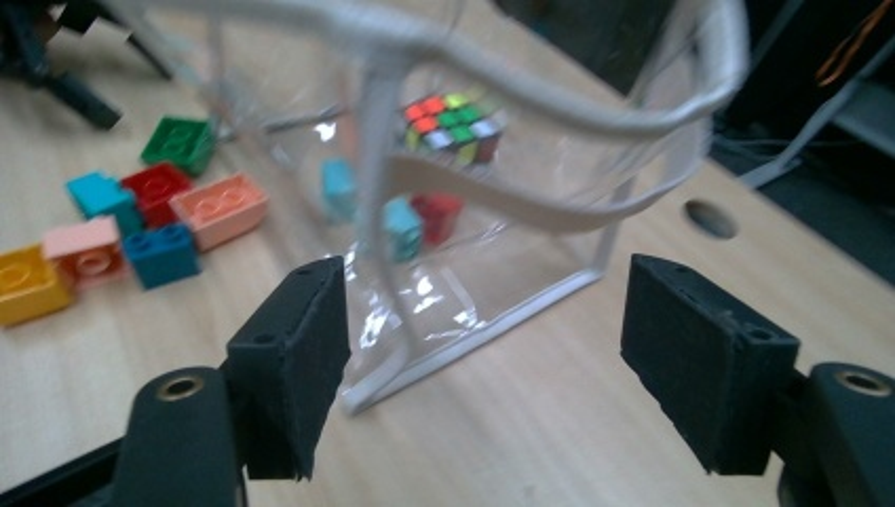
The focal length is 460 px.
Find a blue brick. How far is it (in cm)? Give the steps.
Position in the image: (159, 250)
Edge pixels: (154, 231), (169, 282)
Size in the image = √((169 − 154)² + (282 − 231)²) = 53 px
Physical size ≈ 3.0 cm
Distance = focal length × physical size ÷ size in the image = 460 × 3.0 ÷ 53 = 26.0 cm
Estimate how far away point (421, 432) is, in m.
0.239
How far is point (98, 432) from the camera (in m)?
0.210
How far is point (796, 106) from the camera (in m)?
1.767
